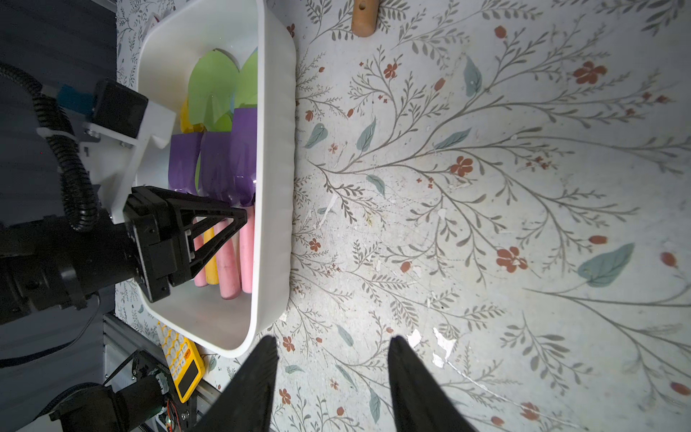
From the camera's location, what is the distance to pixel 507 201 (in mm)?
184

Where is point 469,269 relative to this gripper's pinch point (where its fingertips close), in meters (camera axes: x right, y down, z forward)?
(0.110, -0.007, 0.102)

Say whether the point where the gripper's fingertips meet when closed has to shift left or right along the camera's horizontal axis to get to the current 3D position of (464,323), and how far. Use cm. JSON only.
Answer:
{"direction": "right", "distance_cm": 10.7}

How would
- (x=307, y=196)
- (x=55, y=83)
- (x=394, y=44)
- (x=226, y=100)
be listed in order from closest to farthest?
1. (x=394, y=44)
2. (x=307, y=196)
3. (x=226, y=100)
4. (x=55, y=83)

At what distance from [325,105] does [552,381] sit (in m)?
0.290

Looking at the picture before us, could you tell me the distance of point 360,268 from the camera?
0.808 feet

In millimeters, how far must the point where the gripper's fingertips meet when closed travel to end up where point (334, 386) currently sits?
211

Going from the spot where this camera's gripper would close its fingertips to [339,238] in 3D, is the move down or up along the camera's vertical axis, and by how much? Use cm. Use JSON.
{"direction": "up", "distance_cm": 2.5}

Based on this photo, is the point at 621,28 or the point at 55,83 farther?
the point at 55,83

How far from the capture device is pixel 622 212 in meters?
0.154

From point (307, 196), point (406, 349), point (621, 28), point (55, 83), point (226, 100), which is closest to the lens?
point (406, 349)

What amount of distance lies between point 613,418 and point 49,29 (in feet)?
3.223

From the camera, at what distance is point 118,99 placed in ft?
0.557

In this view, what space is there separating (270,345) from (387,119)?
0.668 feet

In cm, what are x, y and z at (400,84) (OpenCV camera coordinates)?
(6.1, -10.9, 22.3)

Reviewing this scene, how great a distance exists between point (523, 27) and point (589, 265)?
16.3 centimetres

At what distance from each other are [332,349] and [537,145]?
254 mm

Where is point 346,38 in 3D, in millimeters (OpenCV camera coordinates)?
(12, -167, 250)

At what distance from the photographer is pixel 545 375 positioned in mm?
174

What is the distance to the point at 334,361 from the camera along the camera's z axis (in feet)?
0.865

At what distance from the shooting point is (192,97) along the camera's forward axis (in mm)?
323

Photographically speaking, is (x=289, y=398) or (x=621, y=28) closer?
(x=621, y=28)

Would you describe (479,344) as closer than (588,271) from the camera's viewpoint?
No

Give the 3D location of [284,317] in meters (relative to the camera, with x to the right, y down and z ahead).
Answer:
(-0.062, 0.122, 0.299)

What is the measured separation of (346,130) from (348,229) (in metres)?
0.097

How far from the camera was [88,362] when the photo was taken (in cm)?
58.6

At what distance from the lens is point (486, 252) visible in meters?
0.191
